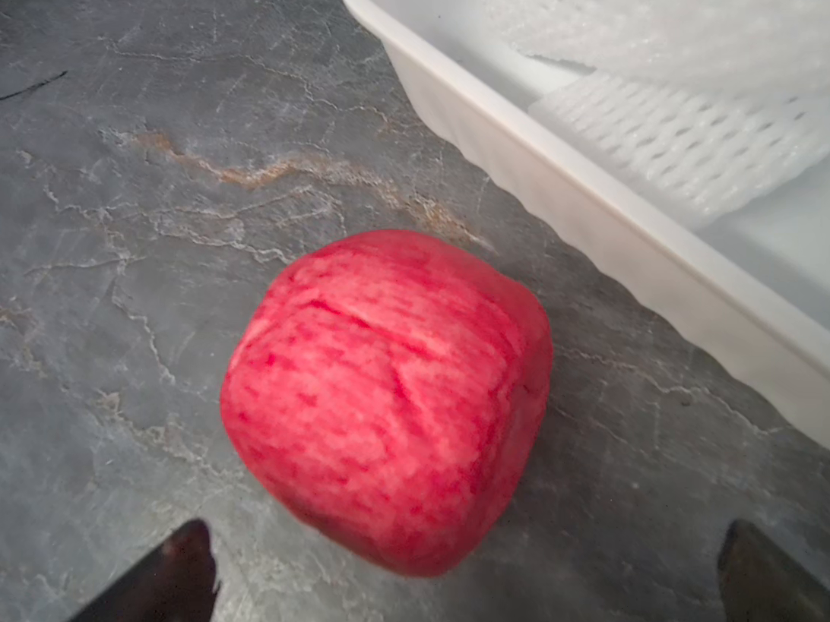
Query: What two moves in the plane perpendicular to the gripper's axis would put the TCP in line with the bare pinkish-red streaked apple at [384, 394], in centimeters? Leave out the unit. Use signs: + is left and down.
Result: [1.5, -2.6]
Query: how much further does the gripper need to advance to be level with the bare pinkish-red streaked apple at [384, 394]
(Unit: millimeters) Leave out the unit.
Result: 11
